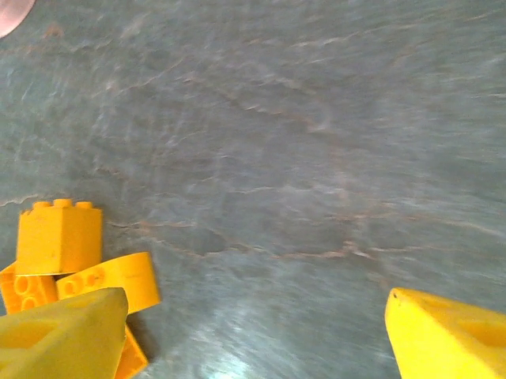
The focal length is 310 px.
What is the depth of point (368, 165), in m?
0.162
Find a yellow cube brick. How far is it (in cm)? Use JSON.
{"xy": [60, 233], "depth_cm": 17.2}
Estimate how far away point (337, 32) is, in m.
0.178
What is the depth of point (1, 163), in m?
0.236
